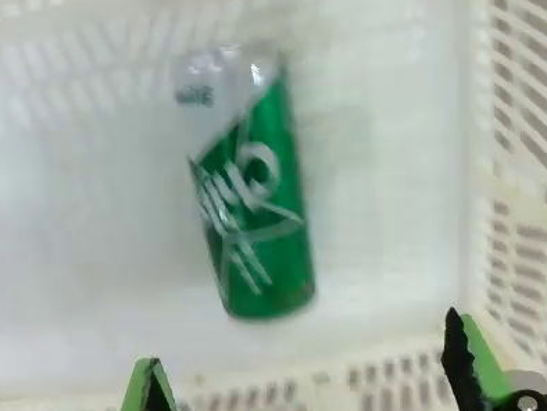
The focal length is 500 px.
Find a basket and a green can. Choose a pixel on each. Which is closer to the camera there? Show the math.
Basket: pixel (496, 34), depth ≈ 22.5 cm
Green can: pixel (233, 100), depth ≈ 20.4 cm
Compare the depths: 20.4 < 22.5
Closer to the camera: green can
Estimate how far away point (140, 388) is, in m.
0.118
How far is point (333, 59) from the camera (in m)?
0.250
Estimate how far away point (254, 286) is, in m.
0.236
